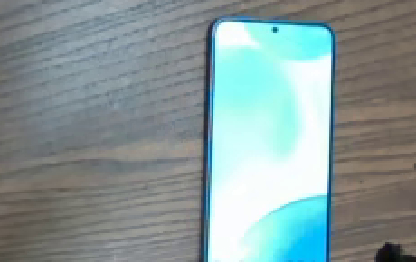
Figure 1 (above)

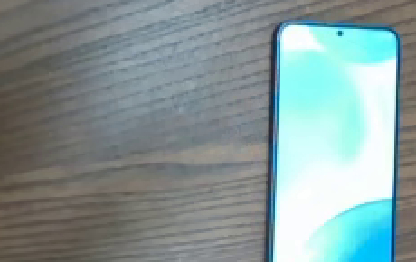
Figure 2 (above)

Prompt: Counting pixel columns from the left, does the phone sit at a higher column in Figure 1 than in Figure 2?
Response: no

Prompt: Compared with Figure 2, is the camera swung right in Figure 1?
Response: yes

